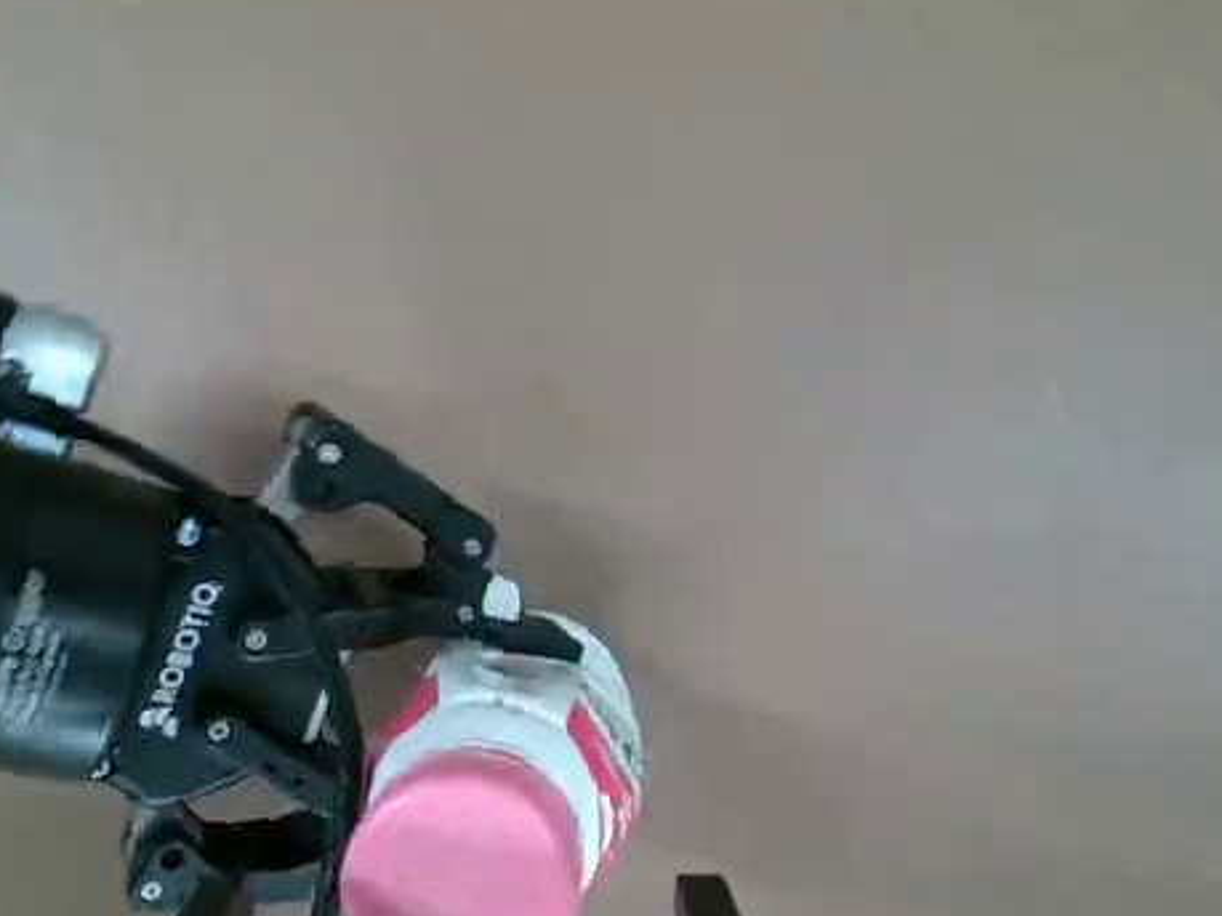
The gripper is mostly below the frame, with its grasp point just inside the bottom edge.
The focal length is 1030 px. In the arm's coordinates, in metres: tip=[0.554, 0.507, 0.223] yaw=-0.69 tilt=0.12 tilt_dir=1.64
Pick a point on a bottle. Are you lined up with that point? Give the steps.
Bottle: at (504, 792)
Spot straight below the gripper: (487, 865)
Offset right in the image ≈ 0.003 m
Offset up in the image ≈ 0.012 m
Image right, in the arm's axes = (cos(yaw), sin(yaw)) = (cos(-0.69), sin(-0.69)) = (0.771, -0.637)
Image up, in the arm's axes = (-sin(yaw), cos(yaw)) = (0.637, 0.771)
Move = offset right · image right + offset up · image up = 0.003 · (0.771, -0.637) + 0.012 · (0.637, 0.771) = (0.010, 0.007) m
Target = tip + move = (0.554, 0.507) + (0.010, 0.007) = (0.564, 0.514) m
Length of the move = √(0.010² + 0.007²) = 0.012 m
Lined up (within 0.02 m)? 0.012 < 0.02, so yes
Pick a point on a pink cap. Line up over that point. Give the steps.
Pink cap: at (461, 874)
Spot straight below the gripper: (487, 865)
Offset right in the image ≈ -0.004 m
Offset up in the image ≈ -0.002 m
Image right, in the arm's axes = (cos(yaw), sin(yaw)) = (cos(-0.69), sin(-0.69)) = (0.771, -0.637)
Image up, in the arm's axes = (-sin(yaw), cos(yaw)) = (0.637, 0.771)
Move = offset right · image right + offset up · image up = -0.004 · (0.771, -0.637) + (-0.002) · (0.637, 0.771) = (-0.004, 0.001) m
Target = tip + move = (0.554, 0.507) + (-0.004, 0.001) = (0.550, 0.508) m
Length of the move = √((-0.004)² + 0.001²) = 0.004 m
Lined up before moving (within 0.02 m)? 0.004 < 0.02, so yes
